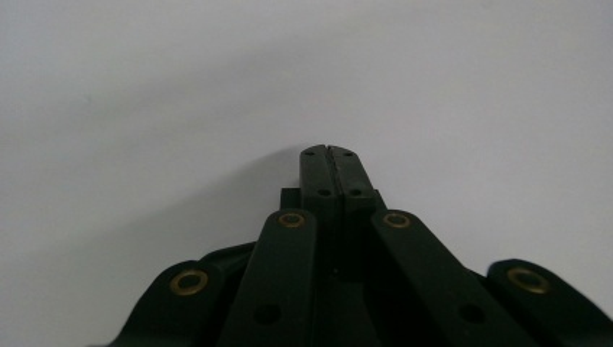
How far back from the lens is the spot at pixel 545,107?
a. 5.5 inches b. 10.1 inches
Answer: a
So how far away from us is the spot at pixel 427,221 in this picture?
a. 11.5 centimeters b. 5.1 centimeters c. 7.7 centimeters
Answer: a
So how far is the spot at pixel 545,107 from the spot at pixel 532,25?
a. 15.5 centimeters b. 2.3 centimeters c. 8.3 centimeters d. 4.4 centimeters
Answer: d
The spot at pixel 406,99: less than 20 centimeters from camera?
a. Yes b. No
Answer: a
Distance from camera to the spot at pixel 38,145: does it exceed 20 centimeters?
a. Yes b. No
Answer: b
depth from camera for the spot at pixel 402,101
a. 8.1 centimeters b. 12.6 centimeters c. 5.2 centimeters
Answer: b
